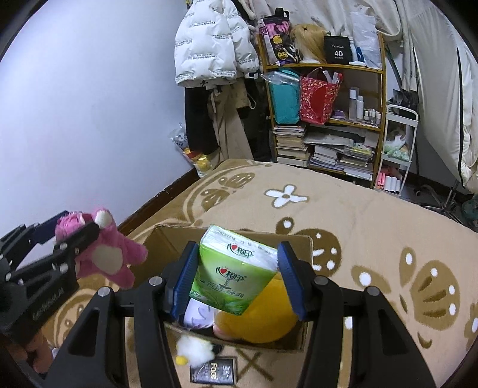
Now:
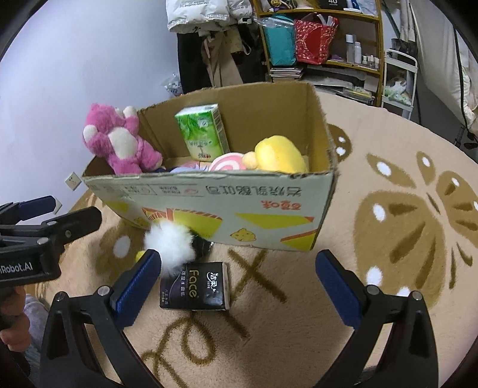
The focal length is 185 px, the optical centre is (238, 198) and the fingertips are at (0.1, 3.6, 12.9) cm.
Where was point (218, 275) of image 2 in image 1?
[230, 367]
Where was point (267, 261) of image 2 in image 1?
[263, 357]
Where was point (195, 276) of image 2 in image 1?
[215, 367]
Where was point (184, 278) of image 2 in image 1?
[207, 367]
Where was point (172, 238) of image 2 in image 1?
[199, 349]
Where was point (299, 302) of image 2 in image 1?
[282, 381]
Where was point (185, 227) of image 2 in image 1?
[207, 341]
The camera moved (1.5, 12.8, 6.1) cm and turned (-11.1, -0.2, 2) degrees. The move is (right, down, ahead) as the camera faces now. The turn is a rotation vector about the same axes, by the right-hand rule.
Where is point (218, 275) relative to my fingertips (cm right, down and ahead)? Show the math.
Match in image 1: (230, 367)
Lens distortion: too large to triangulate
Estimated depth ≈ 15.5 cm
Right of the camera ≈ -1.8 cm
Down from the camera ≈ 6.9 cm
From the fingertips = (right, down, depth) - fingertips = (-1.8, 6.9, 15.5) - (0.1, 3.6, 12.9) = (-1.9, 3.3, 2.6) cm
Between the fingers? no
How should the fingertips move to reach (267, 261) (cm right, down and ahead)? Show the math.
Match in image 1: (263, 357)
Lens distortion: too large to triangulate
Estimated depth ≈ 17.4 cm
Right of the camera ≈ 2.9 cm
Down from the camera ≈ 6.3 cm
From the fingertips = (right, down, depth) - fingertips = (2.9, 6.3, 17.4) - (0.1, 3.6, 12.9) = (2.8, 2.7, 4.5) cm
Between the fingers? no
